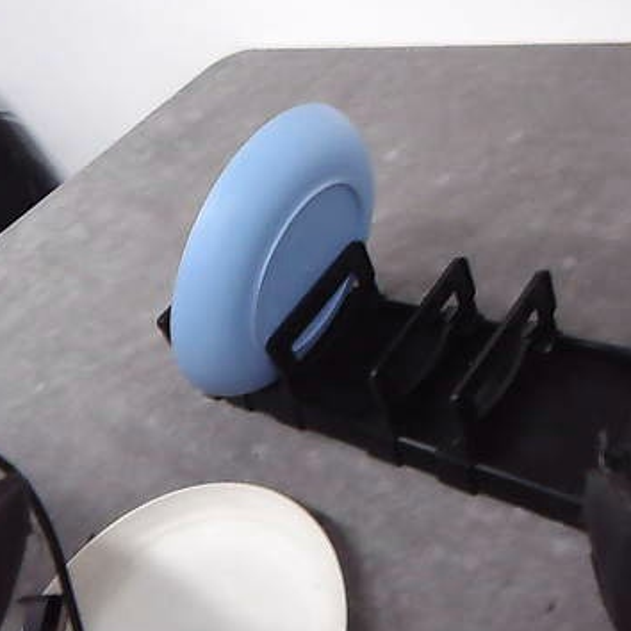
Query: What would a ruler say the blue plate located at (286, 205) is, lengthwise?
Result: About 18.1 cm
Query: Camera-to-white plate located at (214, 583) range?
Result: About 47.0 cm
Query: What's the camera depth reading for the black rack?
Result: About 47.9 cm
